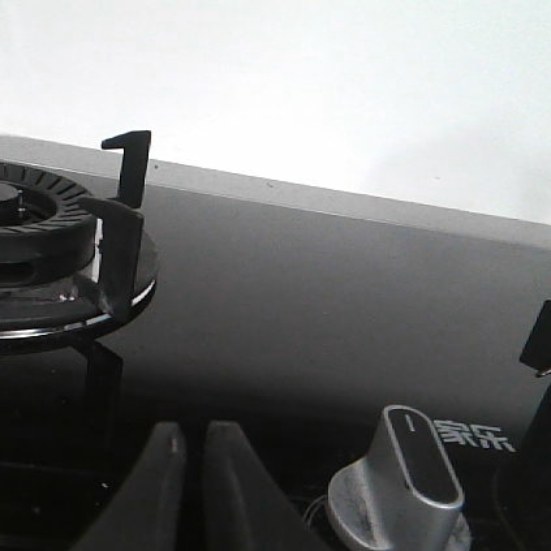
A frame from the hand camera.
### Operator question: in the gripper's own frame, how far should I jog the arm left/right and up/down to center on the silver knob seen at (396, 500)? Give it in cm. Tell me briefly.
You'd move 5.4 cm right and 4.3 cm down.

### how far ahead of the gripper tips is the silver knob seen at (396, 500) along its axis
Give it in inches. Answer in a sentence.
In the gripper's forward direction, the gap from the tips to the silver knob seen at (396, 500) measures 1.8 in.

